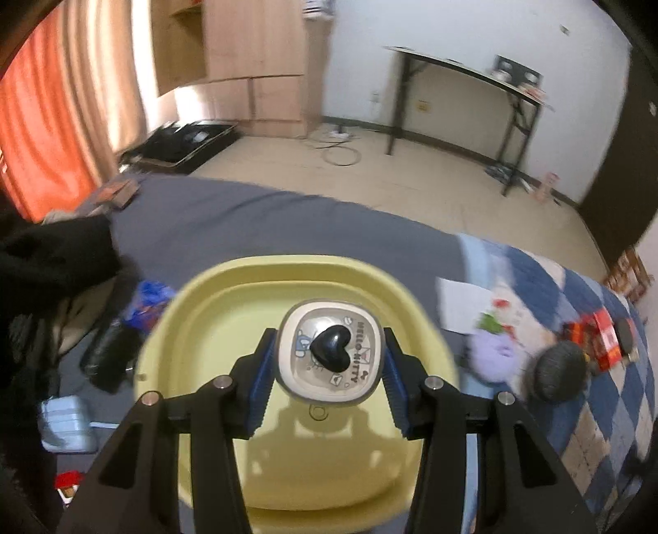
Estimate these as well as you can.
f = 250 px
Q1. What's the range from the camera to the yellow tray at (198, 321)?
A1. The z-distance from the camera to the yellow tray at (198, 321) is 21.9 cm.

